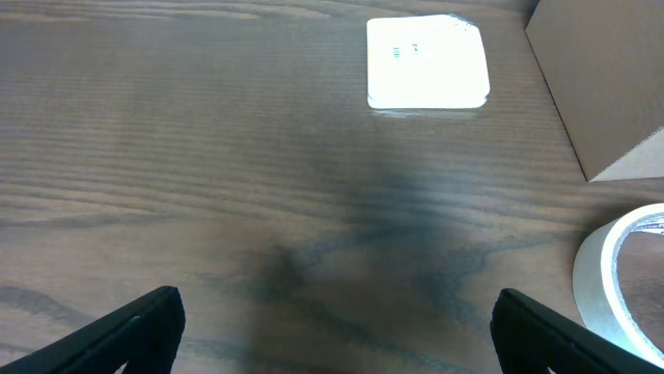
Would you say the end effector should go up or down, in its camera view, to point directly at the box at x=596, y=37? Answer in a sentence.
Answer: Go up.
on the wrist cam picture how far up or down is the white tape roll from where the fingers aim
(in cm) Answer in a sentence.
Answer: Go 4.7 cm down.
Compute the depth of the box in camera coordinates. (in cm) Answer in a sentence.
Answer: It's about 18.4 cm away.
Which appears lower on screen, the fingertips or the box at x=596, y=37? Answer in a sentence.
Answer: The fingertips are lower in the camera image.
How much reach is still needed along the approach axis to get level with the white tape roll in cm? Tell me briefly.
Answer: 3.7 cm from the fingertips.
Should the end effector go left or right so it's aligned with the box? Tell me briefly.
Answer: Right, judging by the image.
